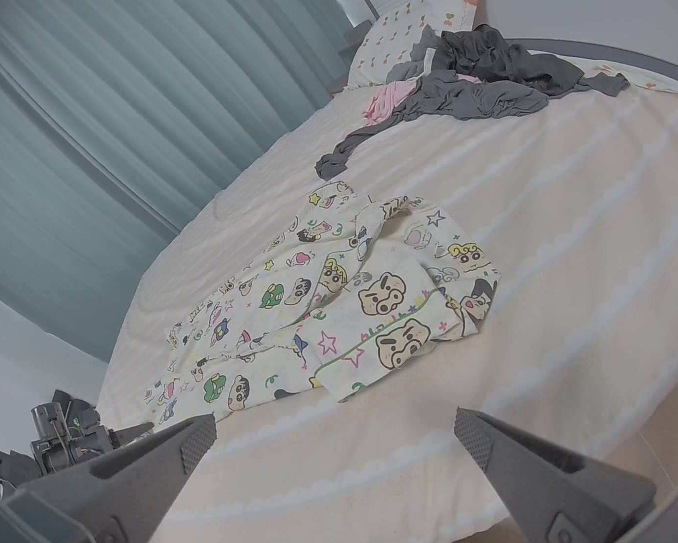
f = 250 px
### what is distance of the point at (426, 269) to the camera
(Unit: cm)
26.2 centimetres.

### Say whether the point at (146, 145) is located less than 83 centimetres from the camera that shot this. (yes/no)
No

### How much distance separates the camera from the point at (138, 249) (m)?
1.465 metres or so.

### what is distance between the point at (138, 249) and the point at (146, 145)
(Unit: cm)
Straight line: 69.9 centimetres.

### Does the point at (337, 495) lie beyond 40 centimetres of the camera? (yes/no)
No

